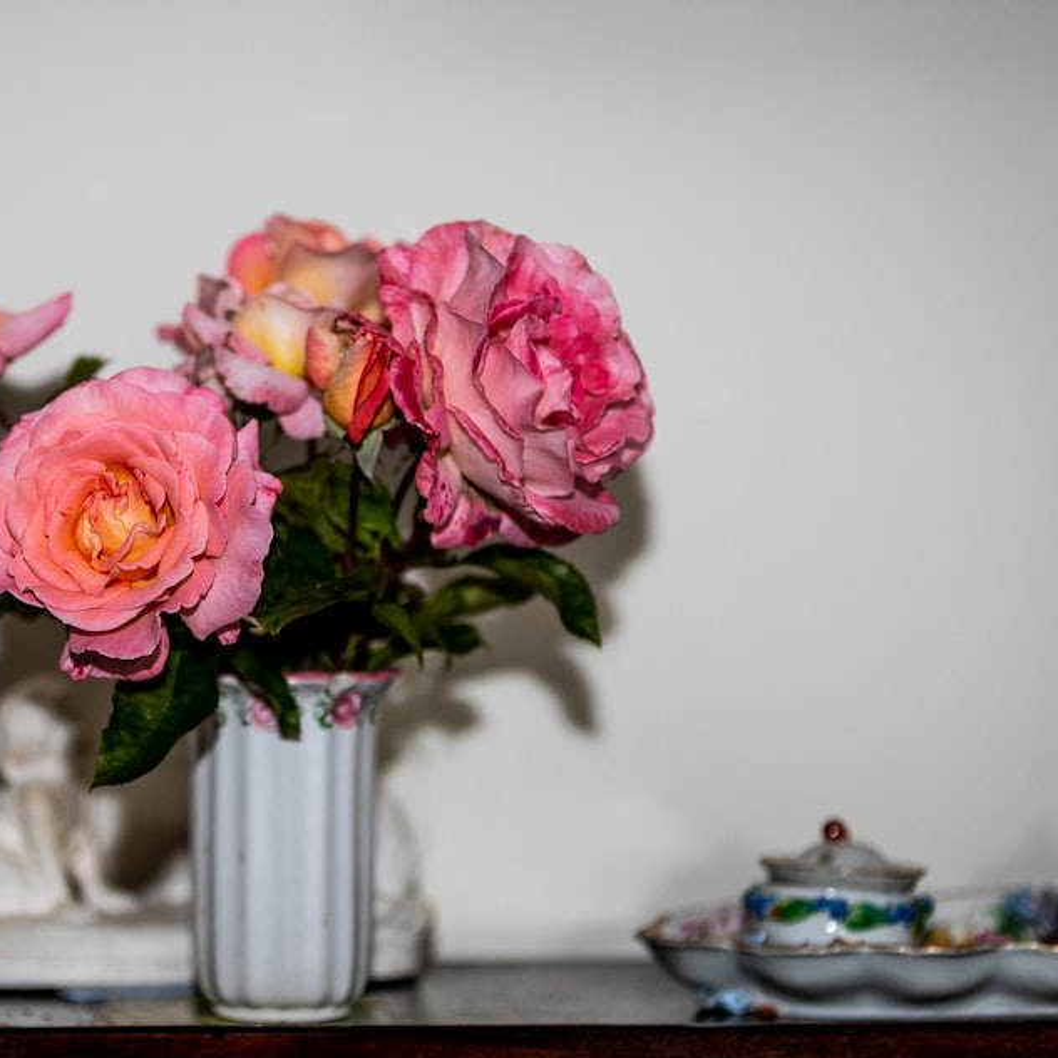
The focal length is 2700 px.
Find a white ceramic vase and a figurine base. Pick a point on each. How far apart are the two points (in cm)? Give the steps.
White ceramic vase: pixel (285, 852), depth ≈ 99.8 cm
Figurine base: pixel (107, 950), depth ≈ 105.9 cm
Difference in the image plane ≈ 8.2 cm
Depth difference = 105.9 − 99.8 = 6.1 cm
Total distance = √(difference in the image plane² + depth difference²) = √(8.2² + 6.1²) = 10.2 cm
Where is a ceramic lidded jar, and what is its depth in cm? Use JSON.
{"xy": [836, 898], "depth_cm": 103.4}
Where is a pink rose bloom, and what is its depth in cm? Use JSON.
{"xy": [513, 385], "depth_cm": 90.8}
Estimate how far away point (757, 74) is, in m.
1.240
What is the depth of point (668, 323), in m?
1.226
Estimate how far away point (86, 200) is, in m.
1.209
